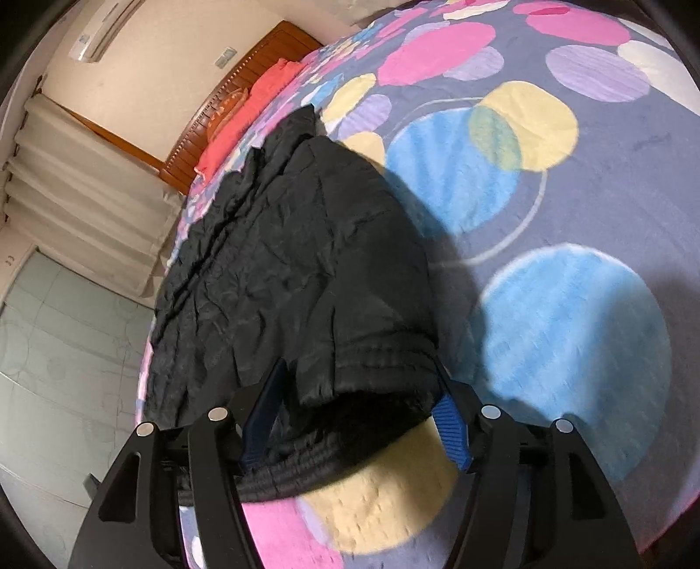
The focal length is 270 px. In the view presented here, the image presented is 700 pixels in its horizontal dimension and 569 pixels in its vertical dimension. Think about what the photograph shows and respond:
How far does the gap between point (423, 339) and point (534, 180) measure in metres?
0.112

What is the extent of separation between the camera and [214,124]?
1.153 m

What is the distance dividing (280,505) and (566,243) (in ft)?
0.772

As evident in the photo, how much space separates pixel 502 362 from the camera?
10.5 cm

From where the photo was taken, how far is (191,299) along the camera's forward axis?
33.6 cm

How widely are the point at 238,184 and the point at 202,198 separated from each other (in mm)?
848

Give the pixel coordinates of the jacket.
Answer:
(285, 241)

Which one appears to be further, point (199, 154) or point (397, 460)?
point (199, 154)

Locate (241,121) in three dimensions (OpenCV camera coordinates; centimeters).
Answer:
(-59.0, -90.5, 111.9)

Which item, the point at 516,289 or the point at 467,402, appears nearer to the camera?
the point at 467,402

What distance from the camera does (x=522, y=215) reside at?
0.117m

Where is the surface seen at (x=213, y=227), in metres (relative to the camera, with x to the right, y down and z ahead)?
(-0.233, -0.109, 0.398)

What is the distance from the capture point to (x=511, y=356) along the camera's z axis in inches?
4.06

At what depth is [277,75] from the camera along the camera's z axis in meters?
1.048

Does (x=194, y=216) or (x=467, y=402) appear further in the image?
(x=194, y=216)

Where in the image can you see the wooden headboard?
(263, 53)

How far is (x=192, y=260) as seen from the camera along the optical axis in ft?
1.530

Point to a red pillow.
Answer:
[245,114]

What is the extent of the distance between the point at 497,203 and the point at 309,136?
10.05 inches

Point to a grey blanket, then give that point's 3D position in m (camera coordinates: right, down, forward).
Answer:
[569, 328], at (0.094, 0.016, 0.088)

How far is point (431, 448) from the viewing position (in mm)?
108
